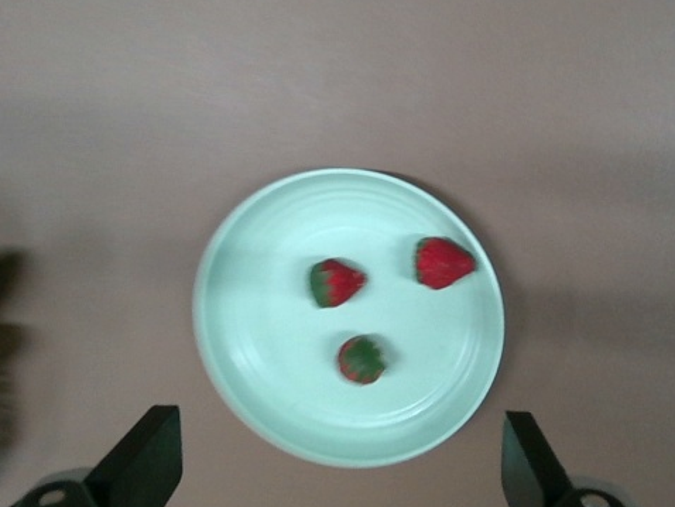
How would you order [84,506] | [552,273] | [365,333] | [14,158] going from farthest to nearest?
[14,158], [365,333], [552,273], [84,506]

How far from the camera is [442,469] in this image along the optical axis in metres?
0.388

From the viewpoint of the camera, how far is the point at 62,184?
1.310ft

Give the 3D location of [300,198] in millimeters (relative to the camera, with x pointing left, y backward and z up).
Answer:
(23, -352, 35)

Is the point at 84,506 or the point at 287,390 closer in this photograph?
the point at 84,506

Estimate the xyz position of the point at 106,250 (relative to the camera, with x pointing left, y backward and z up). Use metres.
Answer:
(0.165, -0.404, 0.002)

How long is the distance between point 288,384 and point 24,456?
0.781ft

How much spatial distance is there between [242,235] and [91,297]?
0.450 feet

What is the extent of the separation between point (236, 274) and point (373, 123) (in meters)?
0.135

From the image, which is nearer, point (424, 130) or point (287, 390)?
point (424, 130)

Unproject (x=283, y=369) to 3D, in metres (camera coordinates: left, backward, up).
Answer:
(0.038, -0.390, -0.081)

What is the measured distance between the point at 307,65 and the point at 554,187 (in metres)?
0.173

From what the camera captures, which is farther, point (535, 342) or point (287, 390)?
point (287, 390)

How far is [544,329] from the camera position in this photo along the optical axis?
351mm

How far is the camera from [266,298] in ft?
1.249

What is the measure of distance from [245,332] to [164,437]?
241mm

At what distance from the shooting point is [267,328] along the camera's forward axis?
38.6 centimetres

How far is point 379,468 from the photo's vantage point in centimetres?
39.9

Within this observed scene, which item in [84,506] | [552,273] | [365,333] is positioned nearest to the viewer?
[84,506]

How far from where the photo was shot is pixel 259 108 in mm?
358

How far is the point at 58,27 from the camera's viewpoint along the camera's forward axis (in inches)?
14.69

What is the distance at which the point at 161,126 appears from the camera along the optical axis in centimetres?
37.4

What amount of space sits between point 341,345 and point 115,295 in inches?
6.72
